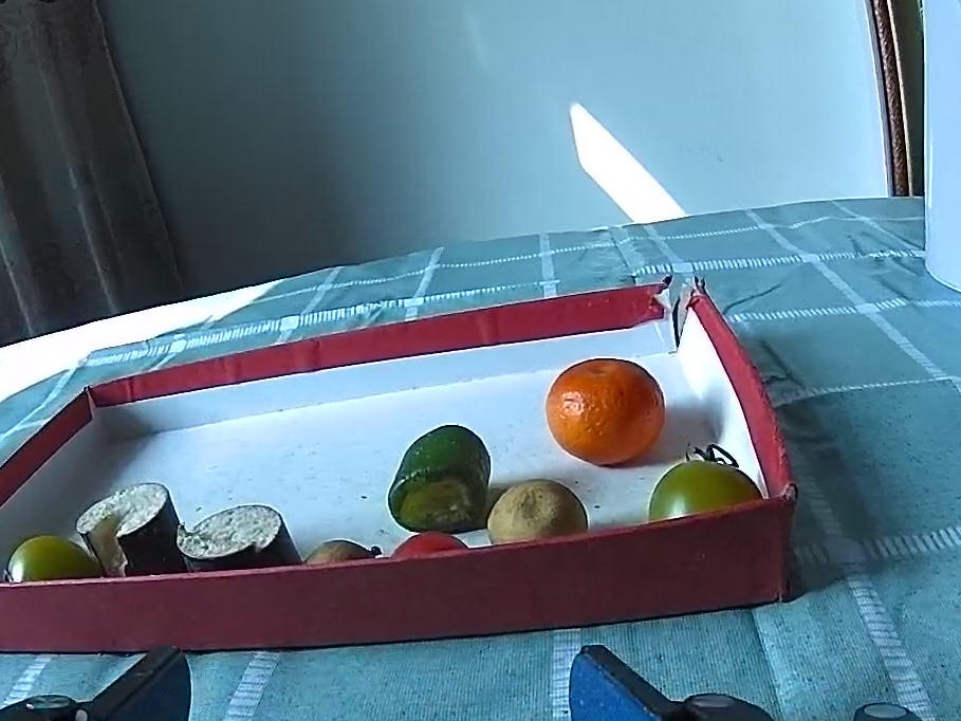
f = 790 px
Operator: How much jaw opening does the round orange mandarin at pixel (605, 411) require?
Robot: 4.4 cm
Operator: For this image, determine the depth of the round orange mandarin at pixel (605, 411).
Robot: 26.6 cm
